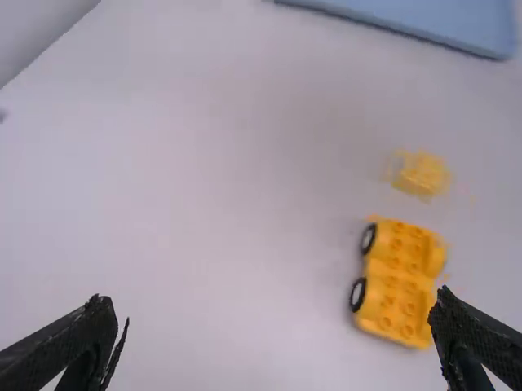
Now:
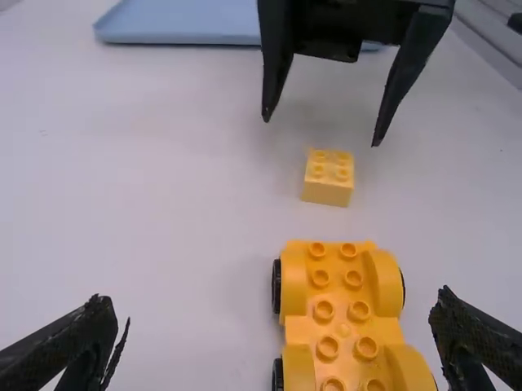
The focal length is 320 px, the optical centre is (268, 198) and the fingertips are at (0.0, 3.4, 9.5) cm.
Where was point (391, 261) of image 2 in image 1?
[442, 247]
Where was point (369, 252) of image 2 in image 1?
[429, 238]
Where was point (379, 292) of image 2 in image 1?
[429, 263]
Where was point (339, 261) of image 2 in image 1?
[410, 237]
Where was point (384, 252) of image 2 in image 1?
[440, 240]
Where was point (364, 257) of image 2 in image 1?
[426, 239]
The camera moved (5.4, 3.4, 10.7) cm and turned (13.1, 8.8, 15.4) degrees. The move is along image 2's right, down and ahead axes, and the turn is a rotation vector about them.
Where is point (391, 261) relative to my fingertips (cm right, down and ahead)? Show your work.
Match in image 1: (442, 247)
Lens distortion: small
With the camera's turn undone = (442, 247) rotated by (-13.1, -8.8, -15.4) degrees = (405, 277)
Parallax in y = 277 - 261 = 16 px
Pixels from centre = 277 - 198 = 79 px
Depth = (focal length * move down - pixels from centre * move ahead) / parallax = (320 * 3.4 - 79 * 10.7) / 16 = (1088 - 845.3) / 16 = 242.7 / 16 = 15.2 cm
Right of the camera = (x - centre x) * depth / focal length = (391 - 268) * 15.2 / 320 = 5.8 cm
Down from the camera = (y - centre y) * depth / focal length = (261 - 198) * 15.2 / 320 = 3.0 cm
Offset = (right, down, depth) - fingertips = (5.8, 3.0, 15.2) - (0.0, 3.4, 9.5) = (5.8, -0.4, 5.7) cm
Between the fingers? no
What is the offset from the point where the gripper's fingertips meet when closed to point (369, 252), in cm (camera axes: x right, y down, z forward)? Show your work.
Match in image 1: (429, 238)
Lens distortion: small, but the shift is too small to rely on once the turn is undone
Estimated depth: about 16.0 cm
Right of the camera = (x - centre x) * depth / focal length = (369 - 268) * 16.0 / 320 = 5.0 cm
Down from the camera = (y - centre y) * depth / focal length = (252 - 198) * 16.0 / 320 = 2.7 cm
Offset = (right, down, depth) - fingertips = (5.0, 2.7, 16.0) - (0.0, 3.4, 9.5) = (5.0, -0.7, 6.5) cm
Between the fingers? no
